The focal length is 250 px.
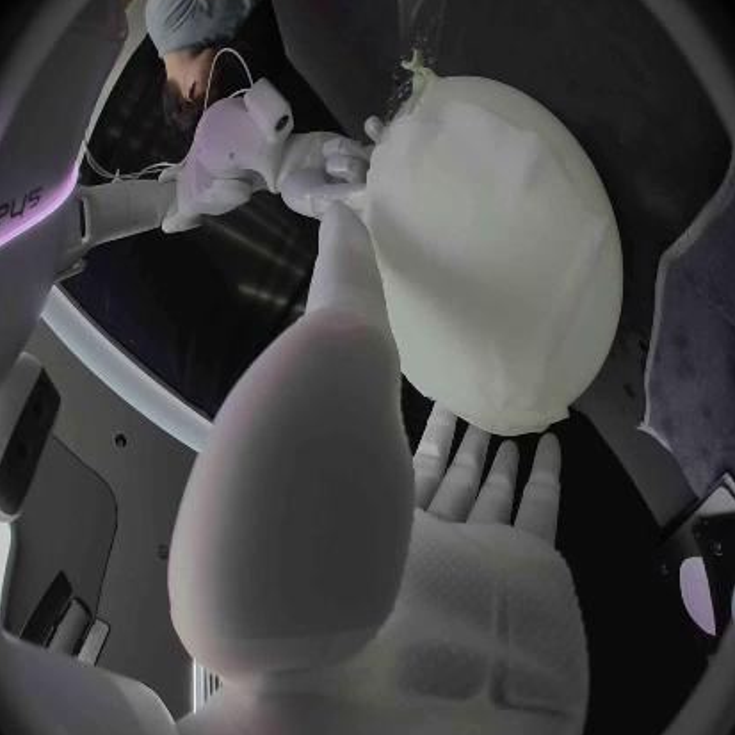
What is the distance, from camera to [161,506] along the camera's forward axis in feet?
2.938

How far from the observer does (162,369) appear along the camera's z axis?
112.8cm

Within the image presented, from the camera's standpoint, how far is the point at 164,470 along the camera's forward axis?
981 mm

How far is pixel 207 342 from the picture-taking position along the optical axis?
3.665 ft

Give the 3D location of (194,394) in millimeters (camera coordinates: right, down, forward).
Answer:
(-1054, 118, 1264)

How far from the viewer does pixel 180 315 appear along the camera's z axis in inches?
39.75

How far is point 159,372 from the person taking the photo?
3.715 ft

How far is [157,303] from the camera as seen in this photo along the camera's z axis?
94.3cm

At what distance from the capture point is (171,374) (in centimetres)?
115.9

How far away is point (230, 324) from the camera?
1.103 m

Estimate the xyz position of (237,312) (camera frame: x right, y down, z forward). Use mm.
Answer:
(-633, -221, 1082)

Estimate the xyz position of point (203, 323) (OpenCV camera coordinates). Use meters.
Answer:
(-0.825, -0.189, 1.061)
